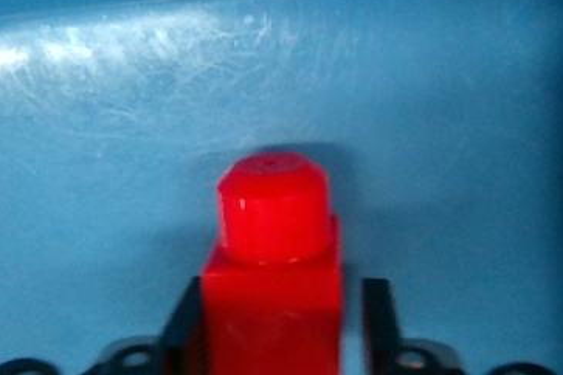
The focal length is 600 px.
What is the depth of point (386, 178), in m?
0.160
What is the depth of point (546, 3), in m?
0.150
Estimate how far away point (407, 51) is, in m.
0.153
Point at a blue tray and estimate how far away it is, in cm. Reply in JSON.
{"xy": [495, 31], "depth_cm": 15.2}
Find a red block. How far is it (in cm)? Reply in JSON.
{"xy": [270, 279], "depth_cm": 13.4}
